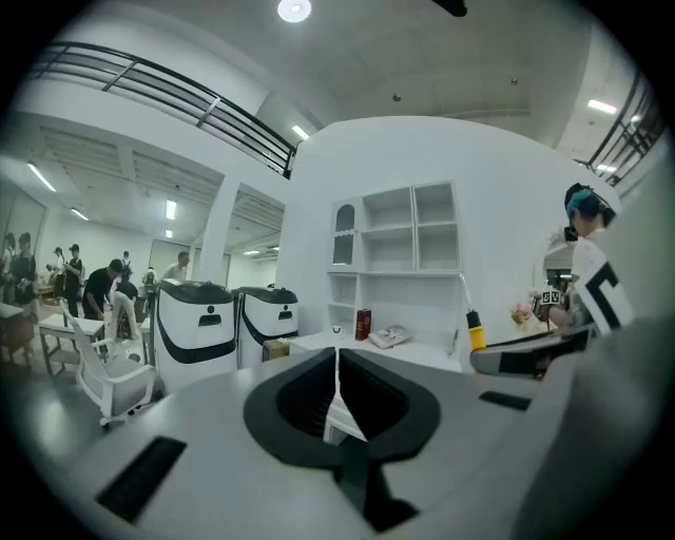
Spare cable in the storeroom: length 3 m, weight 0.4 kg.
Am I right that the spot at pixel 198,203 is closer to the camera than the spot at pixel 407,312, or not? no
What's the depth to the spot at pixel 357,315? In this image, the depth of the spot at pixel 357,315 is roughly 117.0 centimetres.
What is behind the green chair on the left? The chair on the left is white, not green, and there are tables and people behind it.
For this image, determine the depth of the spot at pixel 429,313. The spot at pixel 429,313 appears at a camera distance of 106.9 centimetres.
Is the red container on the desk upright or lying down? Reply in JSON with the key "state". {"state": "upright"}
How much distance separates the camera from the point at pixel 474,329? The point at pixel 474,329 sits 14.4 centimetres from the camera.
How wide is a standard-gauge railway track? Standard-gauge track measures 1,435 mm between the inner faces of the rails.
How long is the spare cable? The spare cable is 3 m long.
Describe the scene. A wide, round-edged view shows a bright indoor workspace with white walls, a white shelving unit and two large black-and-white machines. Several people are standing or working among tables on the left, and another person is at the right. Dark gripper jaws fill the lower middle of the view.
